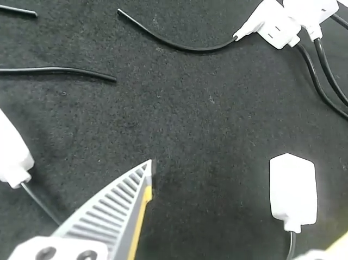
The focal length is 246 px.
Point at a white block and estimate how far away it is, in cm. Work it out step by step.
Pixel: (293, 186)
Opposite edges: (290, 154), (296, 232)
Span in pixels = sqrt((296 - 290)**2 + (232 - 154)**2) = 78 px
True span ~ 5.8 cm
Distance from the camera = focal length * true span / span in pixels = 246 * 5.8 / 78 = 18.3 cm
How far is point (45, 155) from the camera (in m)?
0.15
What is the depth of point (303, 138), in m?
0.24
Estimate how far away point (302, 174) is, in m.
0.19
